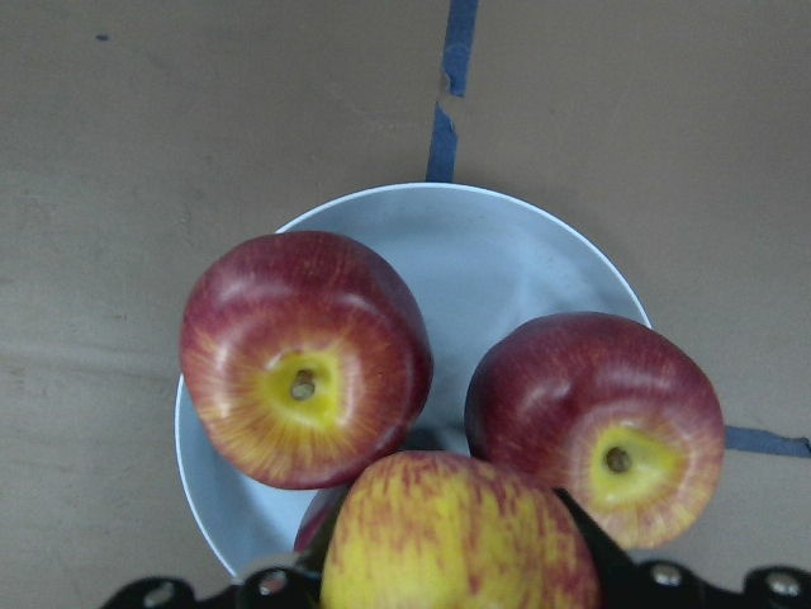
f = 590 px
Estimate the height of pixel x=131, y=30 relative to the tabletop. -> 0.0 centimeters.
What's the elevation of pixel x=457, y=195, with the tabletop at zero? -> 1.8 centimeters.
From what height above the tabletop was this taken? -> 22.5 centimeters.
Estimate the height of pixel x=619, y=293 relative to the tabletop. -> 1.8 centimeters.
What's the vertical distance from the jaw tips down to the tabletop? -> 7.7 centimeters.
